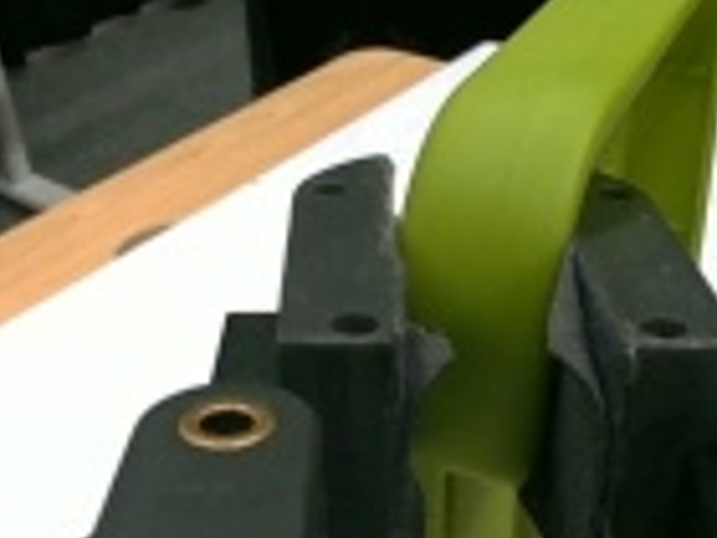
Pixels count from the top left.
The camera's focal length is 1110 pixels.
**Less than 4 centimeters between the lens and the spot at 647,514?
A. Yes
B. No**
B.

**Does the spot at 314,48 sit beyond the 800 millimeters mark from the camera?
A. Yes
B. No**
A.

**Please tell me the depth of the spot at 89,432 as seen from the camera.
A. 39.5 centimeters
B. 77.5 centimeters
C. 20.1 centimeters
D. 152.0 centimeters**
A.

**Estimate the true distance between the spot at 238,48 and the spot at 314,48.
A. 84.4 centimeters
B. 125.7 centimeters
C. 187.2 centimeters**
A.

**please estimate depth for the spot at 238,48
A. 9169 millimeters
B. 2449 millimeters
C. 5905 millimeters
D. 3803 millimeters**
B.

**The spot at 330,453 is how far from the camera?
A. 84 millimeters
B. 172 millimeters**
A.

